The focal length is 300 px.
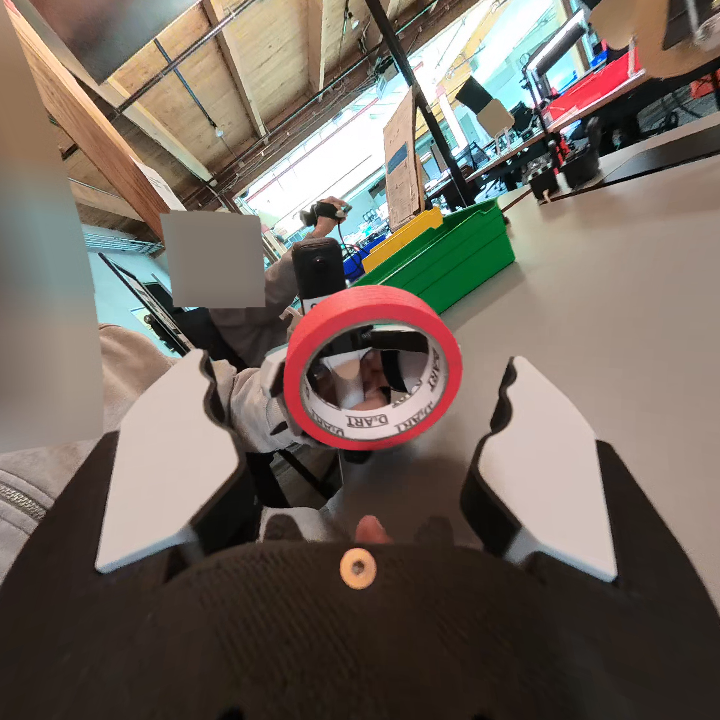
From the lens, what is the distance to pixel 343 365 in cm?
25.4

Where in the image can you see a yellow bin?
(405,233)

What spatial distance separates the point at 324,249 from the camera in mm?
265

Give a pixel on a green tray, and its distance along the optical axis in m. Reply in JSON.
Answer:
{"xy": [448, 265], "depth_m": 0.469}

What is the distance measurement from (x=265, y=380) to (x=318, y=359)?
8.8 cm

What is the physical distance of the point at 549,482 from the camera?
0.070 m

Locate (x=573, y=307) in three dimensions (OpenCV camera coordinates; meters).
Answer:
(0.211, -0.052, 0.299)

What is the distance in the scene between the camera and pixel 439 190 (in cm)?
407.0

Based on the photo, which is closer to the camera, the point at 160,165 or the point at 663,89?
the point at 663,89

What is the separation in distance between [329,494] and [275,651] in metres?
1.209

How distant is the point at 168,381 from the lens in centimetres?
9.8

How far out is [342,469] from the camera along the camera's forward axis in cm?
31.9

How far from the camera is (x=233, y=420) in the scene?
0.401 m

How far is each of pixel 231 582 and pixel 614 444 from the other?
0.691ft

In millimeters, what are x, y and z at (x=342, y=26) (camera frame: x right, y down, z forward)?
(-252, -4926, 4466)

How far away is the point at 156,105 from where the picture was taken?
3588 mm

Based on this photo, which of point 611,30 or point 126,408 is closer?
point 126,408

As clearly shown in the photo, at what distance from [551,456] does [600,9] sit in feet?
7.629

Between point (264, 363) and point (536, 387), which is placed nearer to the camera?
point (536, 387)
